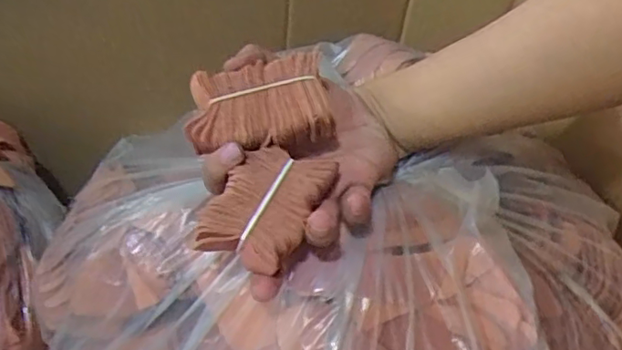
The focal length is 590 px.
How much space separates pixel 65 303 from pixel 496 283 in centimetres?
29.9

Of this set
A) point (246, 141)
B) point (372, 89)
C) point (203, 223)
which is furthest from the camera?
point (372, 89)

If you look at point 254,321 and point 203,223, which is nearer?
point 203,223

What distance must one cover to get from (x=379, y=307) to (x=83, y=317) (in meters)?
0.215

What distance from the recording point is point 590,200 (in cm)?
44.4

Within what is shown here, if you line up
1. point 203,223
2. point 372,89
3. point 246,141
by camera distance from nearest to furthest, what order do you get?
point 203,223 → point 246,141 → point 372,89

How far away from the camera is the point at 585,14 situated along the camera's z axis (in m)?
0.330

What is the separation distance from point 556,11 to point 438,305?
184 millimetres

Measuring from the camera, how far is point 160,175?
457 millimetres

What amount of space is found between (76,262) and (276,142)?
0.587 feet

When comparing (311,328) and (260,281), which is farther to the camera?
(311,328)

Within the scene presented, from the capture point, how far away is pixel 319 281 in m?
0.356

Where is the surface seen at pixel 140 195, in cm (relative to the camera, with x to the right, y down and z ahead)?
(-12.4, 1.5, 42.9)

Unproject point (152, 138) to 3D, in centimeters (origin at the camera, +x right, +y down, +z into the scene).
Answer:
(-18.5, -4.3, 68.7)

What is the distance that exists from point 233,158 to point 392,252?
11.4cm

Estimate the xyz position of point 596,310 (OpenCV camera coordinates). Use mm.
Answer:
(174, 83, 359)

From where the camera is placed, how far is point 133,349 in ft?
1.309

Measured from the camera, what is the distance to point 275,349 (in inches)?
14.05

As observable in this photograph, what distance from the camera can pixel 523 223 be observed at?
393 mm

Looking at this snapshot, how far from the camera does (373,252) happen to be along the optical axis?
36.5cm

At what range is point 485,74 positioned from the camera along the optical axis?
14.54 inches

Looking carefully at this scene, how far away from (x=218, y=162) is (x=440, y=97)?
0.497ft

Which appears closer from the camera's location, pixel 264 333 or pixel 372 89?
pixel 264 333
